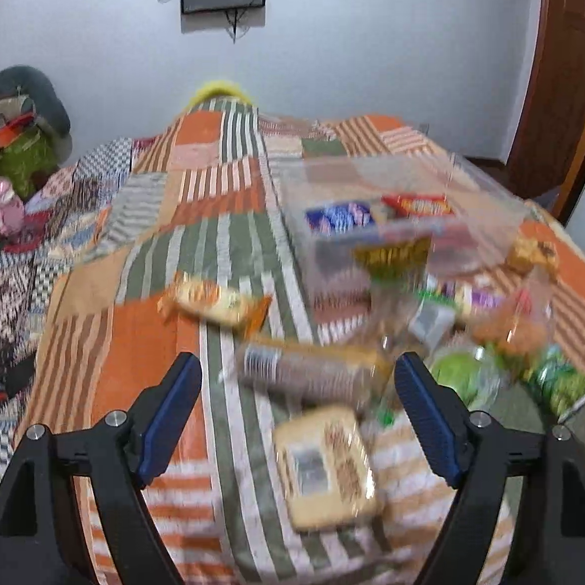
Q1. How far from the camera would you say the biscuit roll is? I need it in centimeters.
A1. 19.3 cm

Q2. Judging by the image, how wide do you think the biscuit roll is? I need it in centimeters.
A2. 3.8 cm

